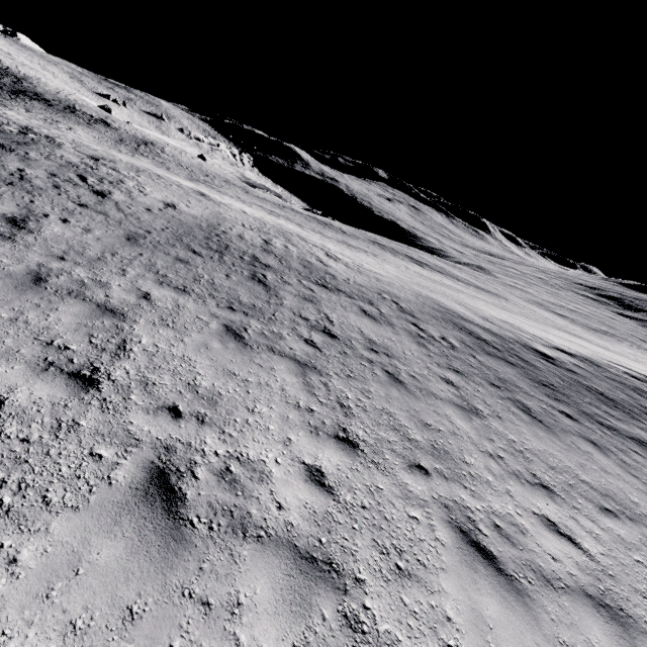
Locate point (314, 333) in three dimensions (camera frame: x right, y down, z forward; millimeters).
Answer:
(-238, 266, 8961)

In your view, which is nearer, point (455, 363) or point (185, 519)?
point (185, 519)

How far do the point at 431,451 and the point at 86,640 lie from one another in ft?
17.2

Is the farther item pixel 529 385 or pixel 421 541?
pixel 529 385

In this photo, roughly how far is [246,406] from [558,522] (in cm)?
563

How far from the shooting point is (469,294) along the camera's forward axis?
120 feet

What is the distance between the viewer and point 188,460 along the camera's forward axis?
4086mm

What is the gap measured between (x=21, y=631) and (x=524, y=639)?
183 inches

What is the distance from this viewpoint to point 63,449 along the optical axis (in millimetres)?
3664

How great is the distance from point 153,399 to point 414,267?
44068mm

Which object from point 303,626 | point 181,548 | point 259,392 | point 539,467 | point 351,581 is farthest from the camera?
point 539,467

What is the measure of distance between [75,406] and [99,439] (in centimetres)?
68

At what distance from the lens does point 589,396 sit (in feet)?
39.4

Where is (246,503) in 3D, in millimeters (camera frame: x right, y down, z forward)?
(-913, 2130, 3818)

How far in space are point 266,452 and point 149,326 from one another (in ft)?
12.2

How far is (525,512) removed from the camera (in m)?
5.43

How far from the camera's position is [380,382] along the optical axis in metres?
7.74

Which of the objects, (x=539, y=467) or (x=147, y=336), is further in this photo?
(x=539, y=467)

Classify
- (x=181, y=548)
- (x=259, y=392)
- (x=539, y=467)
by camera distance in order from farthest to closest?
1. (x=539, y=467)
2. (x=259, y=392)
3. (x=181, y=548)

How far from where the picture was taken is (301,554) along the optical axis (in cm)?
351

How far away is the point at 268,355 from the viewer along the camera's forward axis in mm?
7094

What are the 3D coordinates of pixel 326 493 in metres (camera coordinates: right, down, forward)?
(0.03, 2.29, 4.36)

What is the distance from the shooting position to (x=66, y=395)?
14.3 ft
